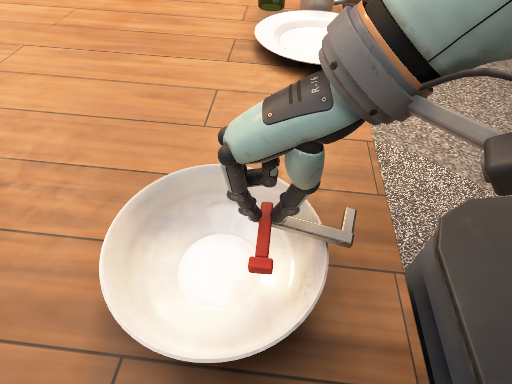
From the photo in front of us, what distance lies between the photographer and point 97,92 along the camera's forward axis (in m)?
0.493

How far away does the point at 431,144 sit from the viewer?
167.7 cm

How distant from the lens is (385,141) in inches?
66.19

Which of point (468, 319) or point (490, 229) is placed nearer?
point (468, 319)

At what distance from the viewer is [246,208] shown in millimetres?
235

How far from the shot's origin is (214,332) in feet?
0.798

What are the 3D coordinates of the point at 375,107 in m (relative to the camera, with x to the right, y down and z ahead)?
(0.058, -0.041, 0.152)

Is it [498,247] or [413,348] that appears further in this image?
[498,247]

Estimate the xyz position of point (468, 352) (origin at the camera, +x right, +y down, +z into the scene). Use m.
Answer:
(0.172, 0.130, 0.253)

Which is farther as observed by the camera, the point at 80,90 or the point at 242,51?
the point at 242,51

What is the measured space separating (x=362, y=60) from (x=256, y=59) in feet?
1.596

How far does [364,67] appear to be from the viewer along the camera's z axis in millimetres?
140

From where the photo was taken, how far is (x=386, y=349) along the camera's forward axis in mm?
254

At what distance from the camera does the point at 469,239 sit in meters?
0.318

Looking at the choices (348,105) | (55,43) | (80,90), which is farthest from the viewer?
(55,43)

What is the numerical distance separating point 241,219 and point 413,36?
0.225 m

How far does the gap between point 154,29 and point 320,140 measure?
2.074 ft

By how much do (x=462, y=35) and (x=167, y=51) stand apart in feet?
1.875

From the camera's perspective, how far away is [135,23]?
0.679 meters

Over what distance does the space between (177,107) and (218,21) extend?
34.5cm

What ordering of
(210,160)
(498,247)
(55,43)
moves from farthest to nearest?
(55,43)
(210,160)
(498,247)

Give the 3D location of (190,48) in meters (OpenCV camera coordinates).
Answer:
(-0.127, -0.279, 0.607)

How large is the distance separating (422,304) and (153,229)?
302mm
